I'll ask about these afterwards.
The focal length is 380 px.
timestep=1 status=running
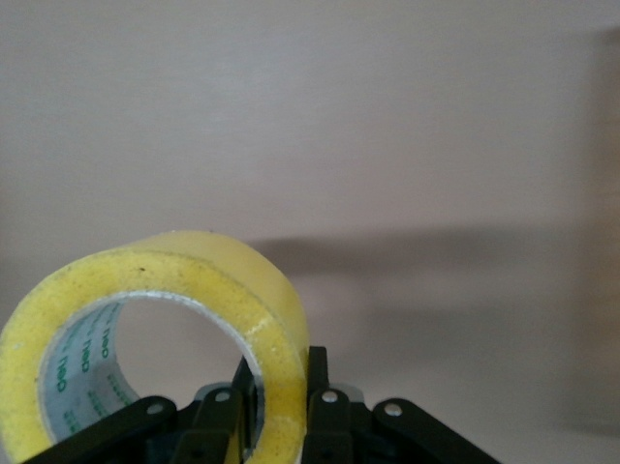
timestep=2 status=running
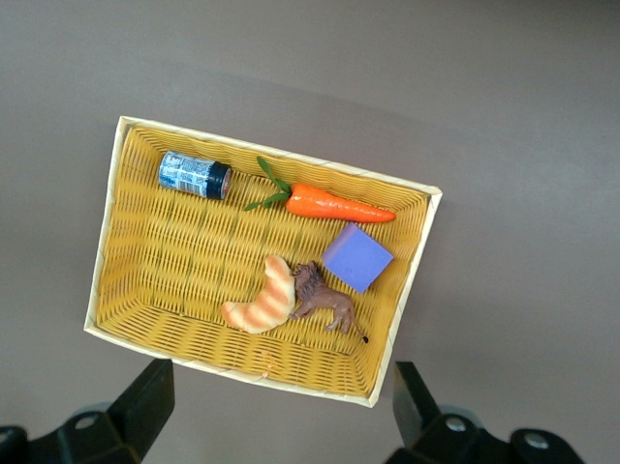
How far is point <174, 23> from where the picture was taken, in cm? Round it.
49 cm

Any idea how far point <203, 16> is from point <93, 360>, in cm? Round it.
51 cm

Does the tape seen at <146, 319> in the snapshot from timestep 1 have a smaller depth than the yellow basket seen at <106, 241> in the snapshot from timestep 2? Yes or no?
Yes

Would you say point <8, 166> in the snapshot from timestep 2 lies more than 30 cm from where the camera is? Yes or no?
Yes

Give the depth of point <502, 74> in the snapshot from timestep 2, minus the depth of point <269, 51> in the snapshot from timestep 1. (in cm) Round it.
23 cm

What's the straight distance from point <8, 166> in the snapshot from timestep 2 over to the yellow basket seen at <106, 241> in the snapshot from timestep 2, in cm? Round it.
20 cm

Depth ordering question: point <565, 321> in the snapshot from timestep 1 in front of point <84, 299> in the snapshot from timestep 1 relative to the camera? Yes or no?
No

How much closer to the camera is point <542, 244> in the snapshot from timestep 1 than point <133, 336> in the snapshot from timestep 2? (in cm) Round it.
22 cm

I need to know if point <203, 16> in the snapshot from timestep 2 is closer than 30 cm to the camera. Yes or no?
No

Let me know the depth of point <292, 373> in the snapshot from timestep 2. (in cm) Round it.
49 cm

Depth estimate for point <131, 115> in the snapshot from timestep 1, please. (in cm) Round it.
27 cm

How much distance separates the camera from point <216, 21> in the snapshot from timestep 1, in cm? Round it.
26 cm

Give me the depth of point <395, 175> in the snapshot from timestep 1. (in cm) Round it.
27 cm

